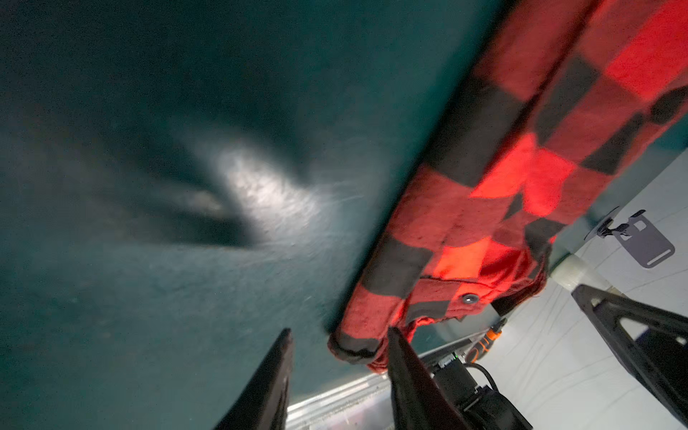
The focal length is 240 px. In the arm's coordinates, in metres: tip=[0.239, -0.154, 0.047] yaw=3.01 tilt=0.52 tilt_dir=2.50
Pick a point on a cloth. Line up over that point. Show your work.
Cloth: at (574, 90)
Going straight down, the gripper lands at: (301, 264)
Error right in the picture ~ 0.131 m
Error up in the picture ~ 0.067 m
Picture right, in the arm's axes = (cos(yaw), sin(yaw)) = (cos(3.01), sin(3.01)) = (-0.991, 0.131)
Picture up, in the arm's axes = (-sin(yaw), cos(yaw)) = (-0.131, -0.991)
Move = error right * picture right + error up * picture up = 0.131 * (-0.991, 0.131) + 0.067 * (-0.131, -0.991) = (-0.139, -0.049) m
Target = tip + move = (0.239, -0.154) + (-0.139, -0.049) = (0.100, -0.203) m
Length of the move = sqrt((-0.139)**2 + (-0.049)**2) = 0.147 m
Already lined up (within 0.02 m)? 0.147 >= 0.02, so no
